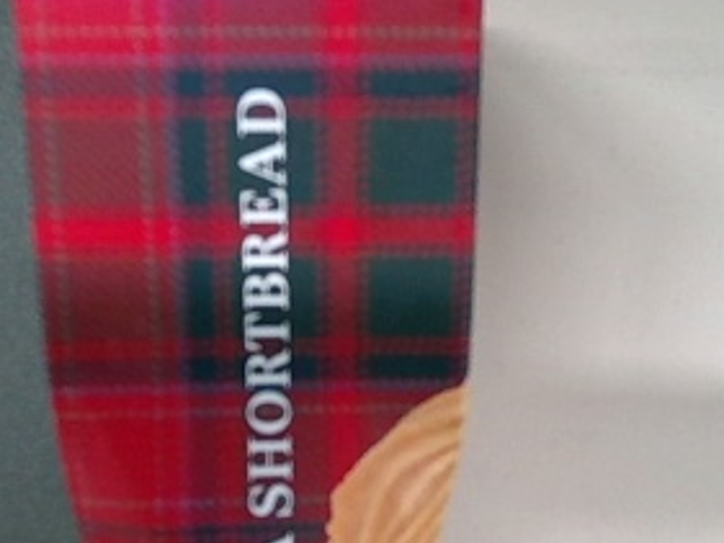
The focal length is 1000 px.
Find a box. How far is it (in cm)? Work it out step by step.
Position in the image: (240, 235)
Opposite edges: (47, 349), (467, 349)
Size in the image = 467 - 47 = 420 px
Physical size ≈ 3.7 cm
Distance = focal length × physical size / size in the image = 1000 × 3.7 / 420 = 8.8 cm
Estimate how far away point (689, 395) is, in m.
0.23
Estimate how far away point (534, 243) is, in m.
0.22
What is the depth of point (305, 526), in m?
0.09
